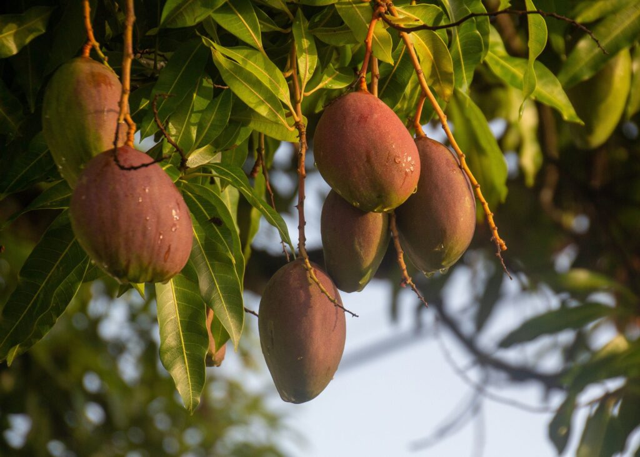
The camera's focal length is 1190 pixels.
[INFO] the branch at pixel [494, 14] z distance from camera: 37 inches
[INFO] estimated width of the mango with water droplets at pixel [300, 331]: 3 inches
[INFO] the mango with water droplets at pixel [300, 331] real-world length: 4 inches
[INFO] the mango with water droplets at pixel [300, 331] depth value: 37 inches
